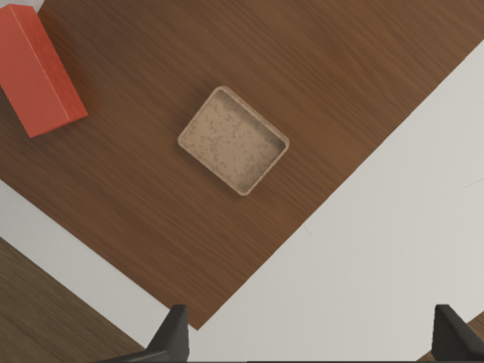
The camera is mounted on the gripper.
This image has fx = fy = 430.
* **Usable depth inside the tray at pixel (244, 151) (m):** 0.008
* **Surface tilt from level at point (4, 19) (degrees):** 0
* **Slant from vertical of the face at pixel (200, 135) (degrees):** 90
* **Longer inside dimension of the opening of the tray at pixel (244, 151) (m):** 0.069
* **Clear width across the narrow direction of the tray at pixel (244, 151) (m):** 0.056
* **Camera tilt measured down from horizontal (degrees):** 68
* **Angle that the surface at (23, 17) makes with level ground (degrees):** 90
